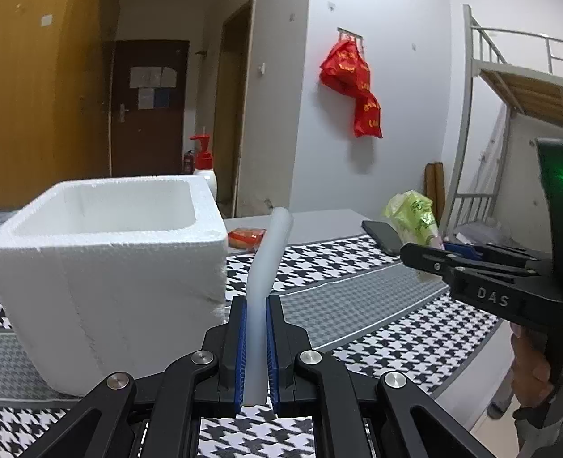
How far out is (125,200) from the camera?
0.27 meters

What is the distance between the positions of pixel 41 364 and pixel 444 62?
111.91 inches

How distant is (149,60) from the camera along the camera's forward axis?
2.87 meters

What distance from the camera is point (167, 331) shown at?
6.64 inches

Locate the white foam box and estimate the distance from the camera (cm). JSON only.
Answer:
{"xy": [105, 275], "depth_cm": 13.7}

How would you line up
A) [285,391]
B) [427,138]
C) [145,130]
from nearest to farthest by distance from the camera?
1. [285,391]
2. [427,138]
3. [145,130]

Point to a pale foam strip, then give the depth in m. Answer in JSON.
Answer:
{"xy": [268, 266], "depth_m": 0.134}

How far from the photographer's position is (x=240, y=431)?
0.18 meters

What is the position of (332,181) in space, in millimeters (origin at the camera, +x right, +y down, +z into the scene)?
(318, -289, 1674)

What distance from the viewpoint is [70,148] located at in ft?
4.10

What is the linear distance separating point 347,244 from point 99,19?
2552 millimetres

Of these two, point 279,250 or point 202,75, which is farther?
point 202,75

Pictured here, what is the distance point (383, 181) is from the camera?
1.90 m

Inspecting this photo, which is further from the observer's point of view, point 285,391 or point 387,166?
point 387,166

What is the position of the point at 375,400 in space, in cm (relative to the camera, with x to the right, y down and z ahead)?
(2.8, 4.8, 6.4)

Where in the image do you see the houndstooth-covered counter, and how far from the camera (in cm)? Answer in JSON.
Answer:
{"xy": [365, 306], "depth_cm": 37.4}

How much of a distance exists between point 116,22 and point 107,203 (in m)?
3.75

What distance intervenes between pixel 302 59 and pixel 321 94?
0.737 feet

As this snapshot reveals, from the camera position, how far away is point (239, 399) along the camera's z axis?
66 mm

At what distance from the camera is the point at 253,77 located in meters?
1.84
